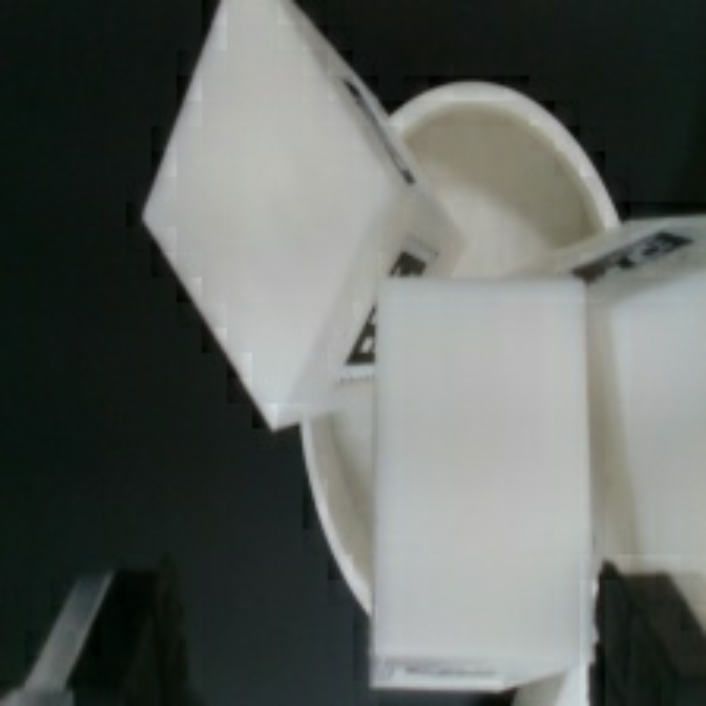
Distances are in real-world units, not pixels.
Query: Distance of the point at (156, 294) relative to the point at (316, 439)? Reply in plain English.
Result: In the real scene, the point at (316, 439) and the point at (156, 294) are separated by 0.085m, point to point.
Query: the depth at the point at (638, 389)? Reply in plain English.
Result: Measured from the camera, the point at (638, 389) is 0.086m away.
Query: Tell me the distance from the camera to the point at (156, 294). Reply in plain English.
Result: The estimated depth of the point at (156, 294) from the camera is 0.205m.
